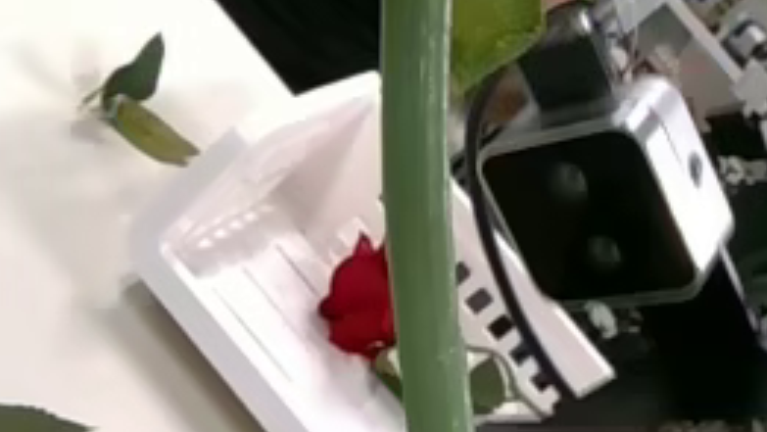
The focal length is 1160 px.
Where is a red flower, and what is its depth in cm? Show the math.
Position in the image: (357, 307)
Endpoints: (349, 258), (360, 354)
Size in pixels = √((360 - 349)² + (354 - 258)²) = 97 px
Physical size ≈ 6.7 cm
Distance = focal length × physical size / size in pixels = 1160 × 6.7 / 97 = 80.1 cm
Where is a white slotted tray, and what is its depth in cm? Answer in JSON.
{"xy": [245, 248], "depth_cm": 77.2}
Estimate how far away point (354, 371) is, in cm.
77.4
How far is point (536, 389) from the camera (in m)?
0.850
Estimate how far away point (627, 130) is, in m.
0.229
